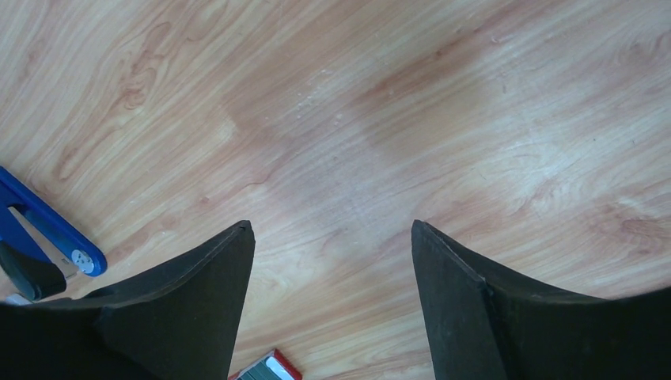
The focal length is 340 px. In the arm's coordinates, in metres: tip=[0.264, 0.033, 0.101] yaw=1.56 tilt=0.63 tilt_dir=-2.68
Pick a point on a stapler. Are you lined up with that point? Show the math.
Stapler: pixel (36, 276)
Going straight down, the gripper lands at: (366, 173)
Gap right in the picture ≈ -0.285 m
Gap up in the picture ≈ -0.104 m
Picture right, in the arm's axes = (cos(yaw), sin(yaw)) = (cos(1.56), sin(1.56)) = (0.011, 1.000)
Picture up, in the arm's axes = (-sin(yaw), cos(yaw)) = (-1.000, 0.011)
Move = gap right × picture right + gap up × picture up = -0.285 × (0.011, 1.000) + (-0.104) × (-1.000, 0.011) = (0.101, -0.286) m
Goal = tip + move = (0.264, 0.033) + (0.101, -0.286) = (0.365, -0.253) m
Distance to move = √(0.101² + (-0.286)²) = 0.303 m
Lined up (within 0.02 m)? 0.303 ≥ 0.02, so no
